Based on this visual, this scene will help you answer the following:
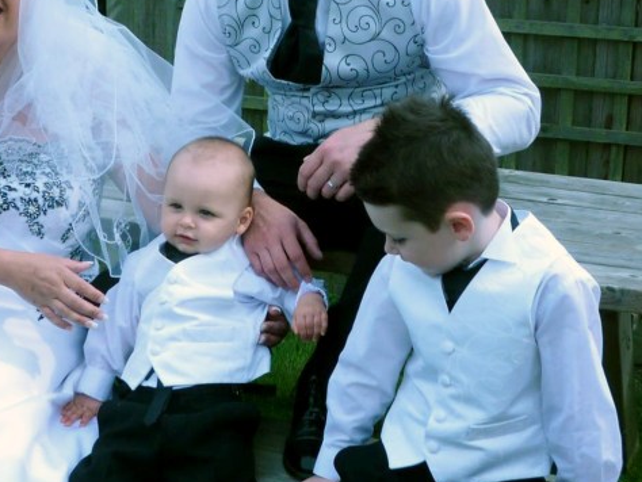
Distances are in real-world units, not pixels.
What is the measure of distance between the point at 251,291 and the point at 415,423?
0.57 m

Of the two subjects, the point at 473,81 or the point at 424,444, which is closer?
the point at 424,444

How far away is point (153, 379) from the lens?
2.80 meters

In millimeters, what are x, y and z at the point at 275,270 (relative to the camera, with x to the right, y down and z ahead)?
(-99, 64, 2866)

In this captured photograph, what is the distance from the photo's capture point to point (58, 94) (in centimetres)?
318

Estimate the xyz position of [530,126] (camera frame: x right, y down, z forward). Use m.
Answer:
(0.48, -0.26, 3.08)

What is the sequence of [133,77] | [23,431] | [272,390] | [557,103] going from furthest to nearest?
[557,103], [272,390], [133,77], [23,431]

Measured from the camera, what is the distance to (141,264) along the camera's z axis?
2.95 meters

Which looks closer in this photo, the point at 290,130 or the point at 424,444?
the point at 424,444

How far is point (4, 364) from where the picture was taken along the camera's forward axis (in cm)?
291

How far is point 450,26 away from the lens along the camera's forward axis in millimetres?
3032

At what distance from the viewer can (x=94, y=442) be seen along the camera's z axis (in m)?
2.85

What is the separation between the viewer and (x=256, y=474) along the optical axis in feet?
9.24

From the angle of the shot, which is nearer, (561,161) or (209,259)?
(209,259)

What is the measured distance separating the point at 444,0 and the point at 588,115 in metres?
2.36

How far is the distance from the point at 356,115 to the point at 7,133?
0.86 m

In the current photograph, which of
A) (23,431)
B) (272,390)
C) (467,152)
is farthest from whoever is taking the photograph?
(272,390)

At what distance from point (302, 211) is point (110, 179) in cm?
50

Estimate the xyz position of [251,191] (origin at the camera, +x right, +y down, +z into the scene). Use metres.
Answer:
(-0.16, -0.11, 2.96)

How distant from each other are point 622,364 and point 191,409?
1.62 m

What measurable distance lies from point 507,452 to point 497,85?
1006 millimetres

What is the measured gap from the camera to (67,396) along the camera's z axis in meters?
2.95

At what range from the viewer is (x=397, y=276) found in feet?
8.18
